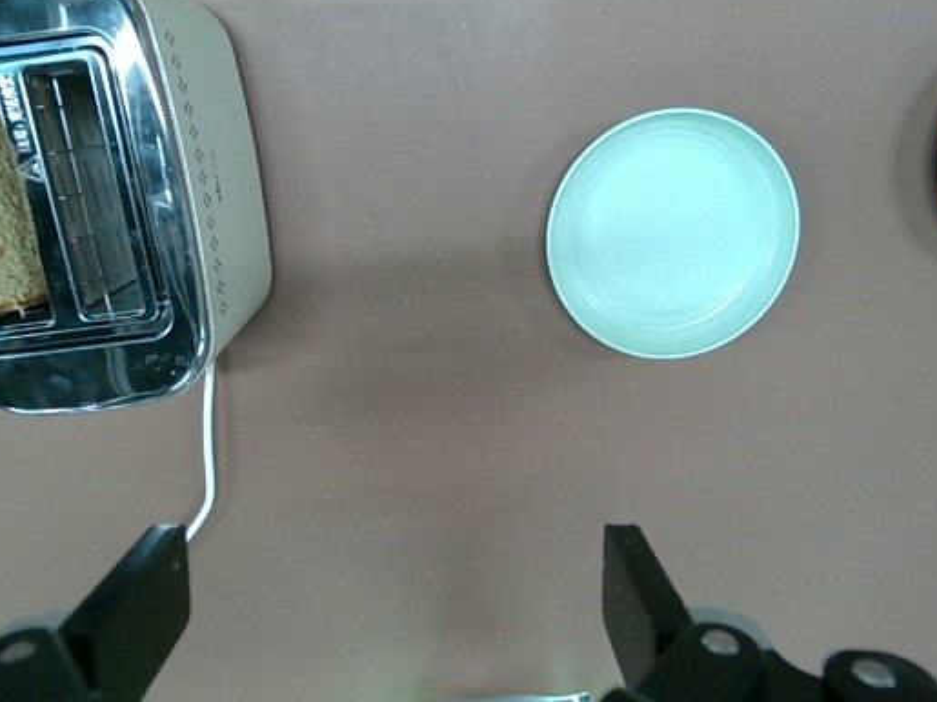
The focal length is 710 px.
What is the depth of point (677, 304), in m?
0.581
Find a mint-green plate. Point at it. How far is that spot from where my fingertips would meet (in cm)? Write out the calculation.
Where the fingertips would meet: at (398, 539), depth ≈ 16.4 cm
Mint-green plate: at (674, 233), depth ≈ 56.8 cm
Forward = object depth − fingertip depth = 56.8 − 16.4 = 40.4 cm
Right of the fingertips ≈ 19.7 cm
Down from the fingertips ≈ -9.4 cm
Straight-line distance = √(forward² + right² + down²) = √(40.4² + 19.7² + (-9.4)²) = 45.9 cm
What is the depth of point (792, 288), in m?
0.585
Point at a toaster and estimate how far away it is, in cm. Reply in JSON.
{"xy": [106, 73], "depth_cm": 36.1}
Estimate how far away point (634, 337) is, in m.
0.580
